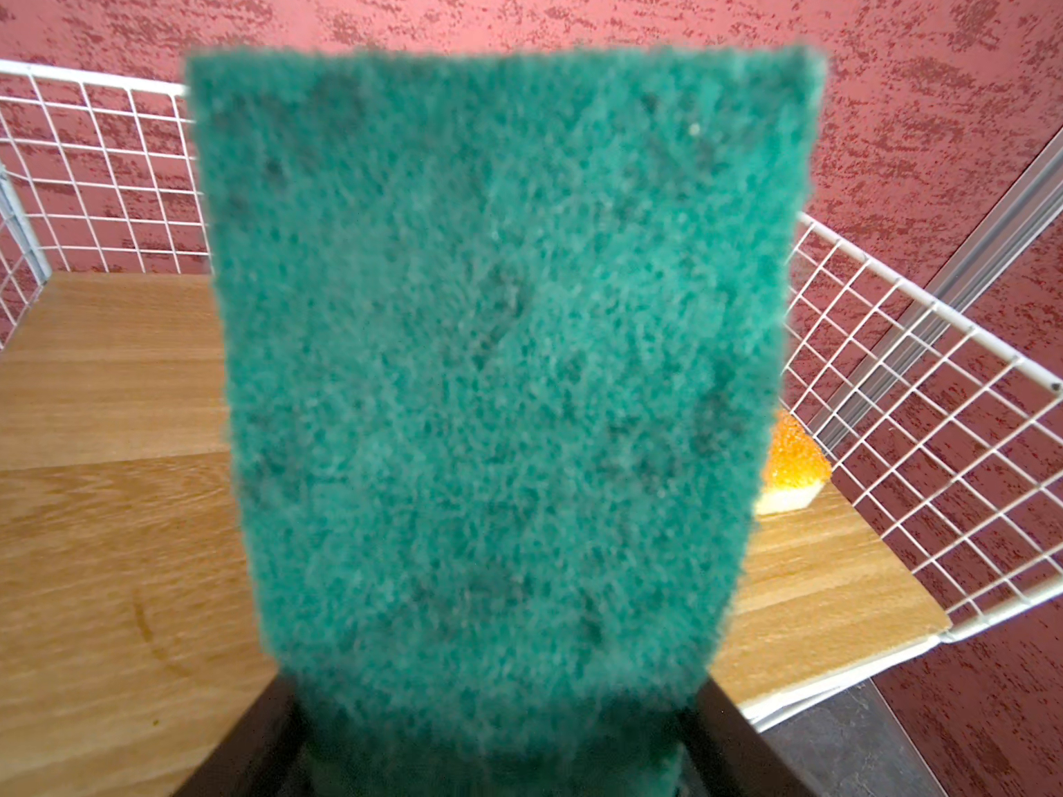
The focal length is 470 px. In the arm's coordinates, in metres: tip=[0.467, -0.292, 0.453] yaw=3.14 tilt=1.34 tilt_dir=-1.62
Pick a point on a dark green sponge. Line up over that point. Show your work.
Dark green sponge: pixel (502, 236)
Spot straight below the gripper: (486, 649)
Offset right in the image ≈ -0.012 m (measured parallel to the ground, though from here the point appears right of the landing spot)
Offset up in the image ≈ 0.008 m
Image right, in the arm's axes = (cos(yaw), sin(yaw)) = (cos(3.14), sin(3.14)) = (-1.000, 0.002)
Image up, in the arm's axes = (-sin(yaw), cos(yaw)) = (-0.002, -1.000)
Move = offset right × image right + offset up × image up = -0.012 × (-1.000, 0.002) + 0.008 × (-0.002, -1.000) = (0.012, -0.008) m
New position = tip + move = (0.467, -0.292) + (0.012, -0.008) = (0.479, -0.300) m
Length of the move = √(0.012² + (-0.008)²) = 0.014 m
Already lined up (within 0.02 m)? 0.014 < 0.02, so yes
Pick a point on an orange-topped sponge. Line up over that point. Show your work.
Orange-topped sponge: pixel (797, 473)
Spot straight below the gripper: (486, 649)
Offset right in the image ≈ 0.108 m
Offset up in the image ≈ 0.060 m
Image right, in the arm's axes = (cos(yaw), sin(yaw)) = (cos(3.14), sin(3.14)) = (-1.000, 0.002)
Image up, in the arm's axes = (-sin(yaw), cos(yaw)) = (-0.002, -1.000)
Move = offset right × image right + offset up × image up = 0.108 × (-1.000, 0.002) + 0.060 × (-0.002, -1.000) = (-0.108, -0.060) m
New position = tip + move = (0.467, -0.292) + (-0.108, -0.060) = (0.359, -0.352) m
Length of the move = √((-0.108)² + (-0.060)²) = 0.124 m
Already lined up (within 0.02 m)? 0.124 ≥ 0.02, so no
